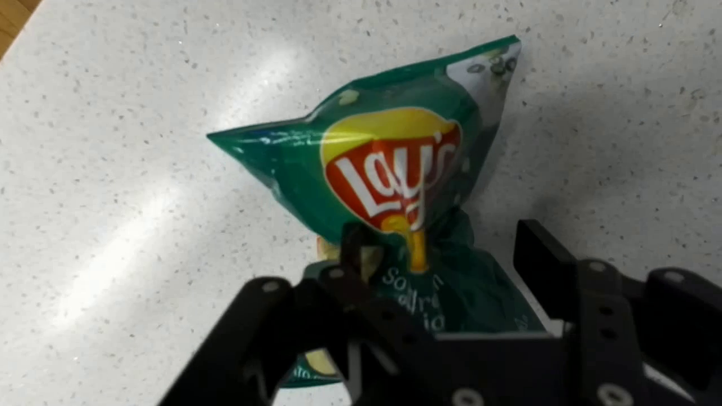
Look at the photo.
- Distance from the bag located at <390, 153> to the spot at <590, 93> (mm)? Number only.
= 132
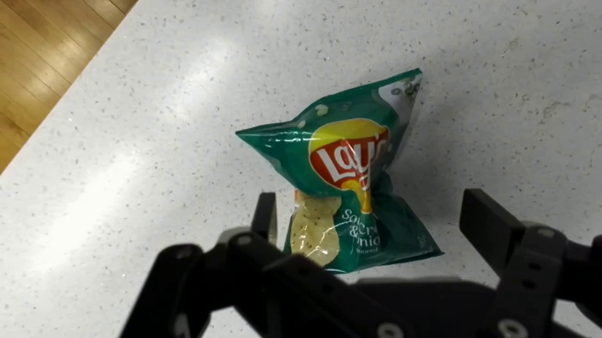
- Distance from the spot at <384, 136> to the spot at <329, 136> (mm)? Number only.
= 33
